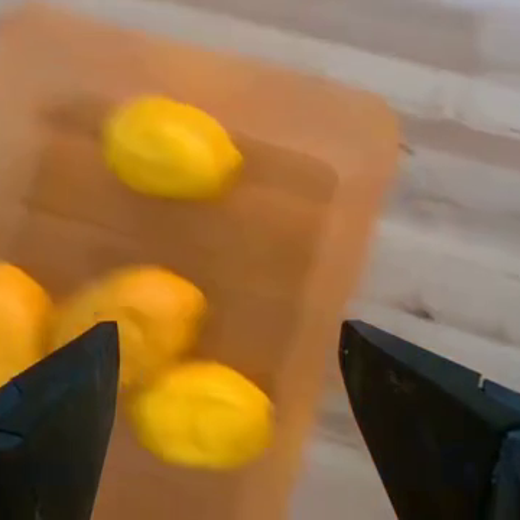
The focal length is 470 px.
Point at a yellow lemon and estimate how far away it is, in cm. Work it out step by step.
Location: (172, 152)
Opposite edges: (104, 128), (235, 172)
Size in the image = √((235 − 104)² + (172 − 128)²) = 138 px
Actual size ≈ 6.8 cm
Depth = focal length × actual size / size in the image = 470 × 6.8 / 138 = 23.2 cm
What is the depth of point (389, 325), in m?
0.253
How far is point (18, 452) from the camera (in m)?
0.056
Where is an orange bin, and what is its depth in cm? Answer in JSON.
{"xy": [267, 244], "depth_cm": 25.9}
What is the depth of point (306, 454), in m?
0.253
